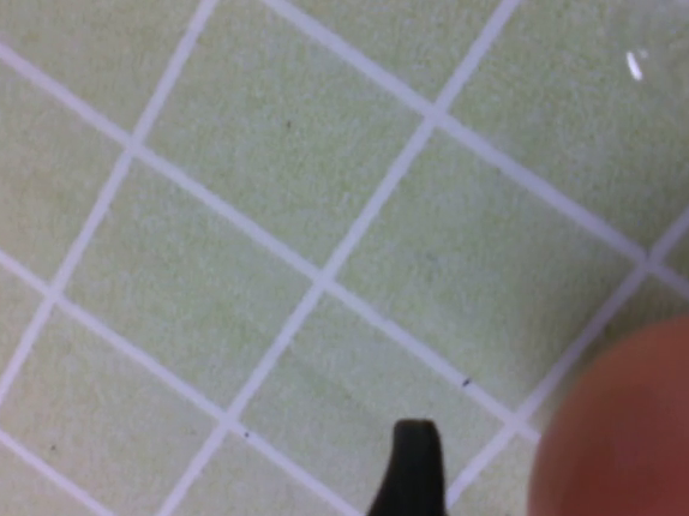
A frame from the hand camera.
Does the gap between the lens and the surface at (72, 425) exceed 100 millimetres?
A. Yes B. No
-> A
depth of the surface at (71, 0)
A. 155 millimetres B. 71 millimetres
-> A
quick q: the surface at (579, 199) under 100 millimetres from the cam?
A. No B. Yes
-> A
